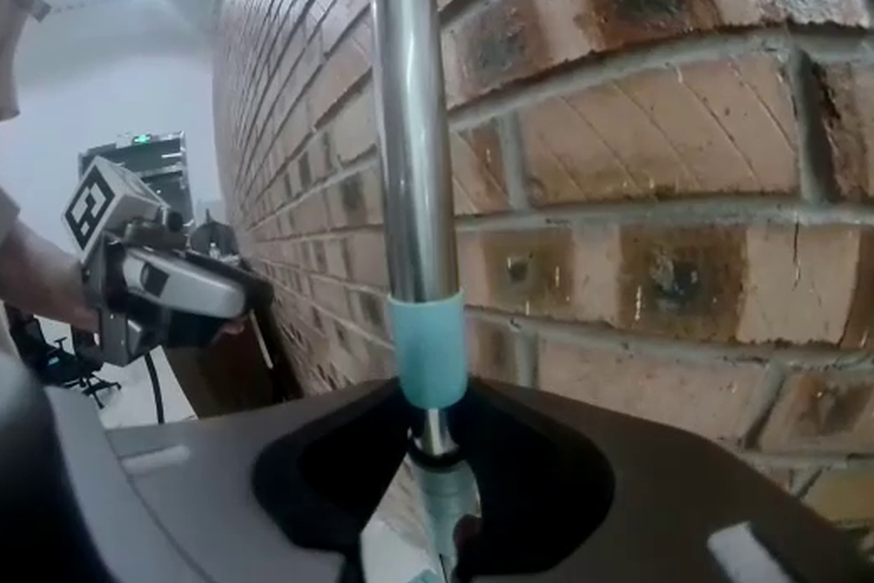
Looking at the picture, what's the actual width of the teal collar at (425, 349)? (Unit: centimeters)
Approximately 2.4 cm
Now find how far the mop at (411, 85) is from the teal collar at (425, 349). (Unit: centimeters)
Approximately 8.3 cm
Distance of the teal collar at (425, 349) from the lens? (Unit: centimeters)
Approximately 8.1 cm
